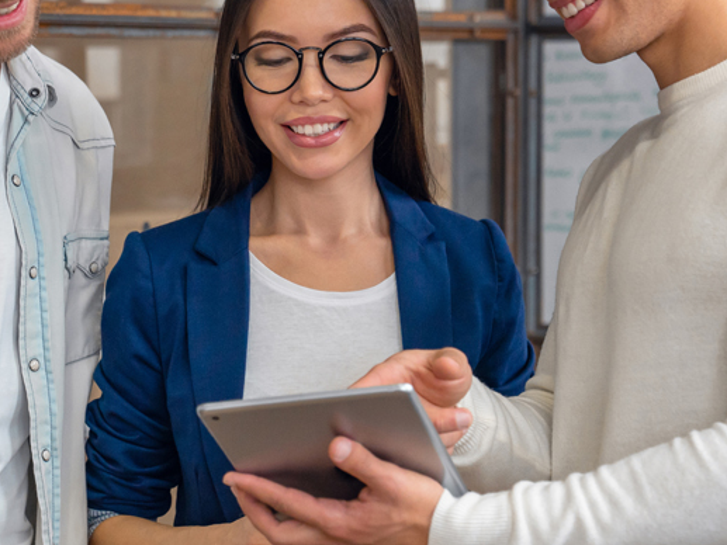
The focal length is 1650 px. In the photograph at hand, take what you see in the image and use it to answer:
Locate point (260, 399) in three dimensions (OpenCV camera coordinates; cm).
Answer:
(-8, 10, 135)

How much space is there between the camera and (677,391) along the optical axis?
1.39 m

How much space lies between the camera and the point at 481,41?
10.9 ft

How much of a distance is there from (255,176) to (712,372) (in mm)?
608

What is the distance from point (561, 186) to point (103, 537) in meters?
1.81

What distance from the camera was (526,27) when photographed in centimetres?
336

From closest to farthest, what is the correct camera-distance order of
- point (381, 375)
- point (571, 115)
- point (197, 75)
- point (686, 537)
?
point (686, 537) < point (381, 375) < point (197, 75) < point (571, 115)

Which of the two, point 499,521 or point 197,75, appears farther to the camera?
point 197,75

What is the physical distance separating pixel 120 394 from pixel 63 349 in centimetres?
8

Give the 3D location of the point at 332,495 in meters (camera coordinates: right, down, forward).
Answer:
(-0.03, 0.20, 1.46)

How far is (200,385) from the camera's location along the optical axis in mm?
1657

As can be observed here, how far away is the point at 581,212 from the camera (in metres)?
1.59

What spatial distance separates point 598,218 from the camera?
5.07 ft

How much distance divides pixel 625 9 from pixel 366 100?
32cm

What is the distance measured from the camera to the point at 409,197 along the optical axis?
180 centimetres

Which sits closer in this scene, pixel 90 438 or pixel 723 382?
pixel 723 382

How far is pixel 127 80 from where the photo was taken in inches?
99.7

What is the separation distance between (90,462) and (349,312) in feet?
1.06

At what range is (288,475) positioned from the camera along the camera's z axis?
1.44 meters

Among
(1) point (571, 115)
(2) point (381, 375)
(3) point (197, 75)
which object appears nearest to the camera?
(2) point (381, 375)

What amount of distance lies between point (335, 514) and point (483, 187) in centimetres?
195

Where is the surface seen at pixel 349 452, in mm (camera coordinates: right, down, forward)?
(-12, 149, 1365)

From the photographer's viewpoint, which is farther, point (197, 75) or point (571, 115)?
point (571, 115)
